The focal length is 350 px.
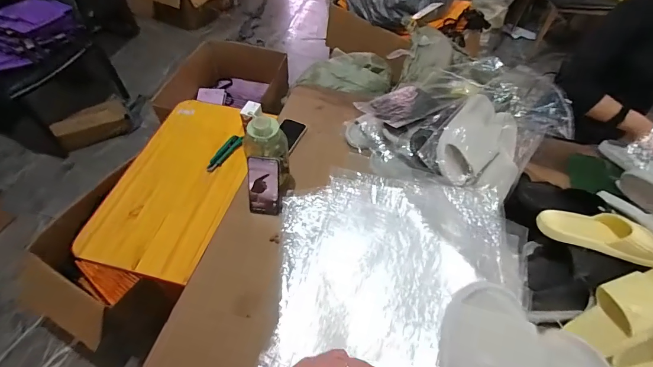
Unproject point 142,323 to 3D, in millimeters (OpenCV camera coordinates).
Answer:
(-726, 551, 1394)

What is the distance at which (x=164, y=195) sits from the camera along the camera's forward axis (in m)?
0.951

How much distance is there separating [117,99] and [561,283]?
7.549 ft

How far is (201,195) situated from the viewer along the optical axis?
3.156 ft

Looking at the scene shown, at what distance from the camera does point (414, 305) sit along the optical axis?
52.2cm

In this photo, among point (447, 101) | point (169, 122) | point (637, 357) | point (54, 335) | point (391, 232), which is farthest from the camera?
point (54, 335)

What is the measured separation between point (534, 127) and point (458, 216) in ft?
1.440

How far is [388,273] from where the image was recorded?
1.796ft

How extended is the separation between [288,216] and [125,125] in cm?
171.1

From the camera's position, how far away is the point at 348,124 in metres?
1.118

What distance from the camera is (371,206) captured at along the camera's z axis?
61.0 cm

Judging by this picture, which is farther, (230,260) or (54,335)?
(54,335)

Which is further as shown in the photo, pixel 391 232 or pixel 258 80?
pixel 258 80

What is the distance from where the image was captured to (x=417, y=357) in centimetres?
48.1

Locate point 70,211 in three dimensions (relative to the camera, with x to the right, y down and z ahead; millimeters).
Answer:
(-963, 106, 1329)

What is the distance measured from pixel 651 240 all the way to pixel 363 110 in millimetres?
754

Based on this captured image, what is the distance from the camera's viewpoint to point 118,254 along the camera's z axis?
33.68 inches

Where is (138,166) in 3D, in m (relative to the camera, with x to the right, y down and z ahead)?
(-0.528, -0.047, 0.994)

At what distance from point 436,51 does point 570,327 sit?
96.8cm

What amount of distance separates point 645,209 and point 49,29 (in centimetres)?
232.1

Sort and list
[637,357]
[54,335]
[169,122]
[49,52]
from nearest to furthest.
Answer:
1. [637,357]
2. [169,122]
3. [54,335]
4. [49,52]

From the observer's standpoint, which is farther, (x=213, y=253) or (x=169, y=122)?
(x=169, y=122)

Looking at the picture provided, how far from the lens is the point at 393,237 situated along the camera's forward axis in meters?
0.582
